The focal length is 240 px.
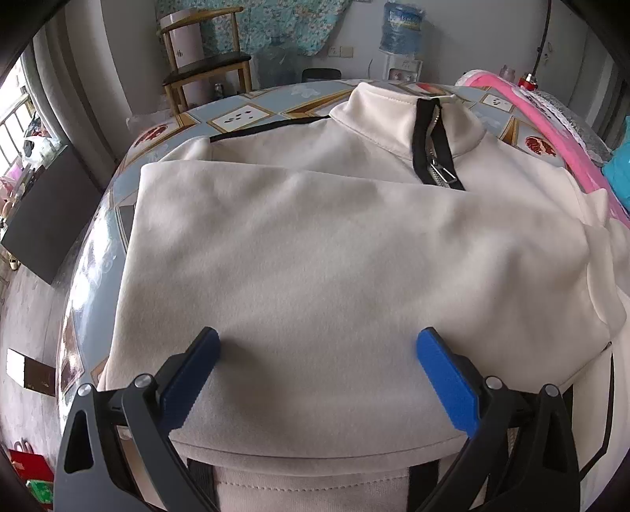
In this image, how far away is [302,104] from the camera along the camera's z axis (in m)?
0.269

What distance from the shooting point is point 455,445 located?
7.7 centimetres

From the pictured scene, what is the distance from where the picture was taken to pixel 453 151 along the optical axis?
0.173 metres

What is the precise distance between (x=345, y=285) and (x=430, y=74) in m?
2.010

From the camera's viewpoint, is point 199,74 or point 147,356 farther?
point 199,74

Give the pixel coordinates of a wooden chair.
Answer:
(205, 66)

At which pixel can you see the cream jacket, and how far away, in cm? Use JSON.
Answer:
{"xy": [335, 256], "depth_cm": 12.3}

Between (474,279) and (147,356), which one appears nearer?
(147,356)

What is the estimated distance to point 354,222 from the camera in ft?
0.437

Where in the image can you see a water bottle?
(401, 28)

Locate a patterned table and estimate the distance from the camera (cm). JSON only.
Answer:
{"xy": [244, 114], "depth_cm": 26.0}

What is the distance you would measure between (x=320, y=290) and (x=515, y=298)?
0.420 ft

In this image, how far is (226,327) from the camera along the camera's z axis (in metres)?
0.103

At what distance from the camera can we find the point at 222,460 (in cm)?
7.3

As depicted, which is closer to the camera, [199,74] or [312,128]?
[312,128]

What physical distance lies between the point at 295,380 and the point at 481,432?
0.239 ft

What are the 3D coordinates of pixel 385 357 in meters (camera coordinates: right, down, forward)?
(0.032, 0.042, 0.100)

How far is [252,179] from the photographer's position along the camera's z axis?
0.148 metres

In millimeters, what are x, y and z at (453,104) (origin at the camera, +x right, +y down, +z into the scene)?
(134, -155, 167)

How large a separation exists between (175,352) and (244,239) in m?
0.072

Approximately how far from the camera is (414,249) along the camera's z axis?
128 millimetres
